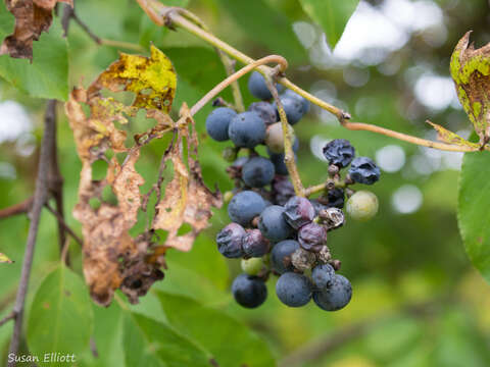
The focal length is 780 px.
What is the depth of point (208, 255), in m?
0.356
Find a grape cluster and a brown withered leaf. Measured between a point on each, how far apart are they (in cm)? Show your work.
Grape cluster: pixel (282, 211), depth ≈ 20.5 cm
Brown withered leaf: pixel (120, 178), depth ≈ 21.2 cm
Difference in the image plane ≈ 4.4 cm
Depth difference = 21.2 - 20.5 = 0.7 cm
Total distance = √(difference in the image plane² + depth difference²) = √(4.4² + 0.7²) = 4.5 cm
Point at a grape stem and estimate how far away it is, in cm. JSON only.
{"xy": [236, 77], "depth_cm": 20.7}
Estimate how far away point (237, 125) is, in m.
0.222
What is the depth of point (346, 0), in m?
0.229
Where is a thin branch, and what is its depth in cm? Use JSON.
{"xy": [35, 222], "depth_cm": 26.1}
